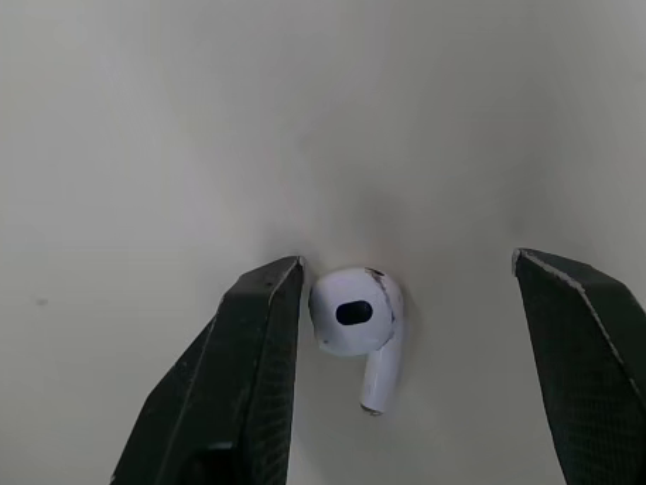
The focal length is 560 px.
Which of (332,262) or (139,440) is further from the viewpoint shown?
(332,262)

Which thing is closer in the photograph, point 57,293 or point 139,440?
point 139,440

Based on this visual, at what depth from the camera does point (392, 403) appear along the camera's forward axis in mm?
111

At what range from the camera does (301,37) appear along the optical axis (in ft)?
0.306

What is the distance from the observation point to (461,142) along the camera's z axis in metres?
0.098

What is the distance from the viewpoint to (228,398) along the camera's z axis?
2.59 inches

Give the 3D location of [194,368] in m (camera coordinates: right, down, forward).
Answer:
(-0.016, 0.016, 0.070)

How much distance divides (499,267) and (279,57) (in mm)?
57

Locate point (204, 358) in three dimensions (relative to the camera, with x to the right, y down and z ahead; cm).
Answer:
(-1.5, 1.4, 7.0)

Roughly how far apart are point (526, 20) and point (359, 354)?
6.6 centimetres

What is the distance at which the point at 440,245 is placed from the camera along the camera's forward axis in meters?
0.104

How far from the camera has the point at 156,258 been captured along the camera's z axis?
107 mm

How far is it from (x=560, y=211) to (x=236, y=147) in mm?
62

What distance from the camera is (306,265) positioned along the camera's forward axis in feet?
0.348

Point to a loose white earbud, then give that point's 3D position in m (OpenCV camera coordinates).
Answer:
(358,325), at (0.007, 0.015, 0.101)

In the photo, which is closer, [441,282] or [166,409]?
[166,409]

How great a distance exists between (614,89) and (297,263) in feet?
0.216

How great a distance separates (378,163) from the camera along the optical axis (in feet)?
0.327
